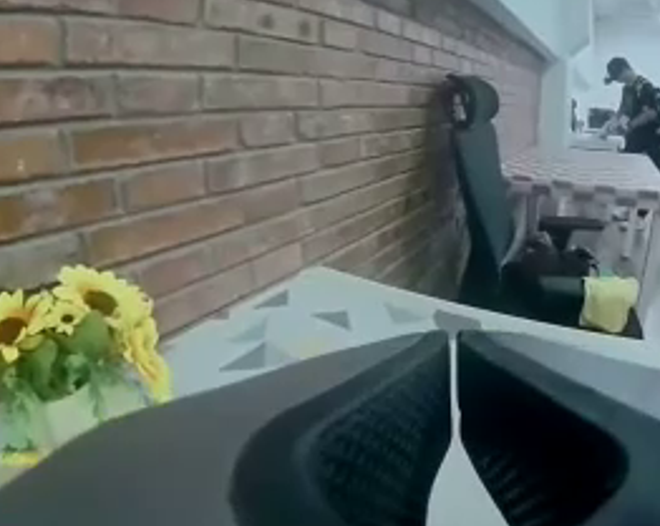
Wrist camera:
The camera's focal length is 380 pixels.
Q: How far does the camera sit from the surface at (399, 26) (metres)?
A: The camera is 0.776 m from the surface at (399, 26).
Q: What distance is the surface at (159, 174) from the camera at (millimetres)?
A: That's 487 mm.
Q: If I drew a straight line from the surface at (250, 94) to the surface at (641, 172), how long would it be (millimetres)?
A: I get 1776 mm.
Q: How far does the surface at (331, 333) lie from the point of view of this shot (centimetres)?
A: Roughly 56.4 cm.
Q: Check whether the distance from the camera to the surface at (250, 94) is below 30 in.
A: Yes.
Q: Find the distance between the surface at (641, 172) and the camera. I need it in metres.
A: Around 1.357 m.
